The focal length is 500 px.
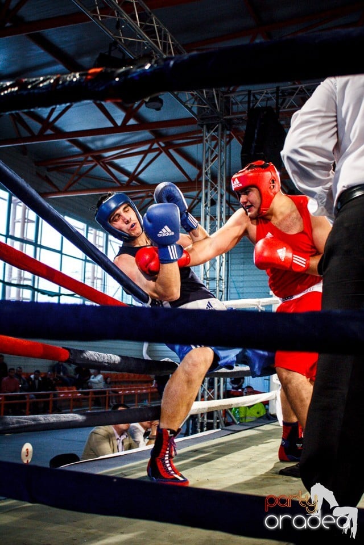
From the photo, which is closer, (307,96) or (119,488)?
(119,488)

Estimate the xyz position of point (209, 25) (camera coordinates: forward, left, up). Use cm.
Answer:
(740, -40, 365)

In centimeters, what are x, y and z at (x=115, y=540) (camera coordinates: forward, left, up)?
(130, 17, -69)

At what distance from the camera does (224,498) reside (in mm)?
694

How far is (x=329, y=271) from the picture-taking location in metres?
1.05

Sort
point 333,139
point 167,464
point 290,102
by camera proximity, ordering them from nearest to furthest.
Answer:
1. point 333,139
2. point 167,464
3. point 290,102

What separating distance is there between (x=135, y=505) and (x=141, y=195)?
13849mm

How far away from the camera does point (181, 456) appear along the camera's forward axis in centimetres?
262

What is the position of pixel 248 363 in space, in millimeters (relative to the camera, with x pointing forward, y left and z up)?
(2619, -346, -476)

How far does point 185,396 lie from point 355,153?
142 centimetres

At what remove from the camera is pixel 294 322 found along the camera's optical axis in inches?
27.9

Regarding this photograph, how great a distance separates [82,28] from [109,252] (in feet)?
27.6

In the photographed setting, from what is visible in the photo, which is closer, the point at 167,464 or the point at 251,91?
the point at 167,464

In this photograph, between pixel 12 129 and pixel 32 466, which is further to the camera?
pixel 12 129

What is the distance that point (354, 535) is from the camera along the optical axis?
2.11ft

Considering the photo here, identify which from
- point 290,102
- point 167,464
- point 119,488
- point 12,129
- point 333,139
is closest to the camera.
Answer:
point 119,488

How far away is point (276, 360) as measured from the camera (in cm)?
226

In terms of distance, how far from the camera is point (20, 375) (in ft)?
30.6

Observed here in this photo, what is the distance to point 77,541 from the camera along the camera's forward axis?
128 centimetres

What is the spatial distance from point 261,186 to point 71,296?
992 centimetres

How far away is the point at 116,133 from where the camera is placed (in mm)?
9281

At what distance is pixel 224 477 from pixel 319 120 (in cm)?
148

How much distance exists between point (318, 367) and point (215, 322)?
1.25 feet
